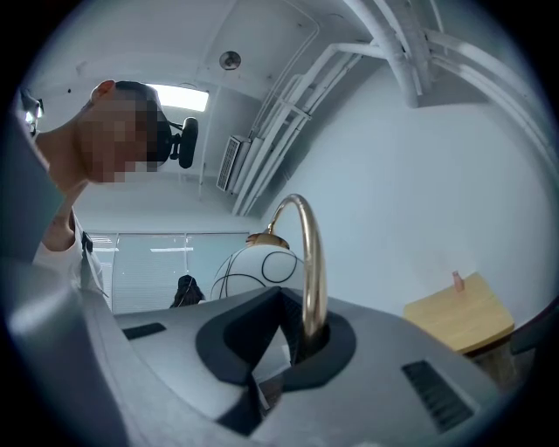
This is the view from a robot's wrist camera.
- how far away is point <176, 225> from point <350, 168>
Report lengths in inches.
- 97.3 inches
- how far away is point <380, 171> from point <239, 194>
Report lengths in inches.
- 74.5 inches
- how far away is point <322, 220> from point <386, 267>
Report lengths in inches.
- 31.2 inches
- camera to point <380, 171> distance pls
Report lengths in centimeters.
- 93.8 centimeters
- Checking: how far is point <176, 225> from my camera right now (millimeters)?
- 1751 millimeters
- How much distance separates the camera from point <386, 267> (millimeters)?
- 885 millimeters
